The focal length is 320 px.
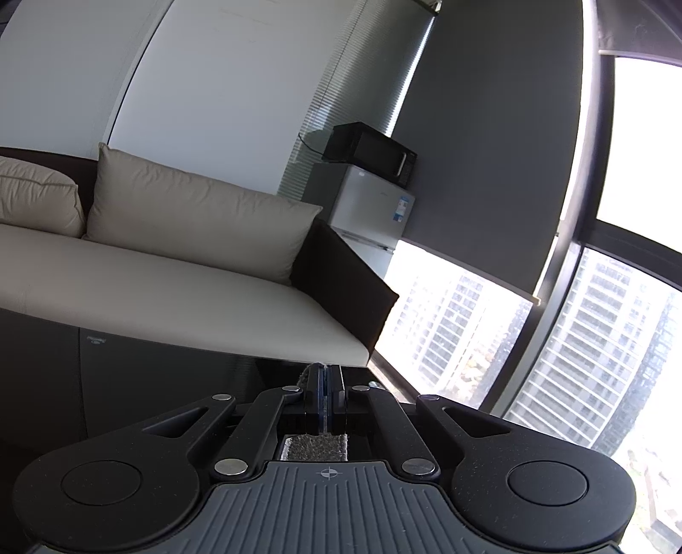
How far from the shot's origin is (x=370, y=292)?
3.550 feet

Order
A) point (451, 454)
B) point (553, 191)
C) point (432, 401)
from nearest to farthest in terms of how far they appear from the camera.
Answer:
point (451, 454)
point (432, 401)
point (553, 191)

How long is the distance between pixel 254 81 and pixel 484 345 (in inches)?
65.01

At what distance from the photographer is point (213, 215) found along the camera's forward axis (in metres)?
1.161

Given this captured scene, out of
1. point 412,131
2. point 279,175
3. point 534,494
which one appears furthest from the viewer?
point 412,131

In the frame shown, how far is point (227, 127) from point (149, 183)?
530mm

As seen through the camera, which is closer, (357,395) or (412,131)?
(357,395)

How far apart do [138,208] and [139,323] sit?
644mm

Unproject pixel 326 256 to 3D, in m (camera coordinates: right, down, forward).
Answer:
(-0.005, -0.189, 1.381)

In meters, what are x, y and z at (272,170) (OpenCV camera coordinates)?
(-0.276, -0.652, 1.500)

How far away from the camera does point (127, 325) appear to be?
1.994 ft

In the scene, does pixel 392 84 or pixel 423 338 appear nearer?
pixel 423 338

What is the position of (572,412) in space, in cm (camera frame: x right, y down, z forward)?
(95.0, 43.7, 90.7)

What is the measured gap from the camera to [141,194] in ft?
3.354

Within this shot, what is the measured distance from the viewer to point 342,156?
1650mm

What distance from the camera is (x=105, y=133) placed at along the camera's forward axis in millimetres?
1088

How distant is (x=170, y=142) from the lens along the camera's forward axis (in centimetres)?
125.4

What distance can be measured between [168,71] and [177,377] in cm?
147.5

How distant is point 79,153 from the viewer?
1.057 meters

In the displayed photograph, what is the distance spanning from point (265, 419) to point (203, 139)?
62.18 inches

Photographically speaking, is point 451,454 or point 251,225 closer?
point 451,454

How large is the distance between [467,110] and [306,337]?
4.985 ft

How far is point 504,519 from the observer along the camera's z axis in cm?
4.1
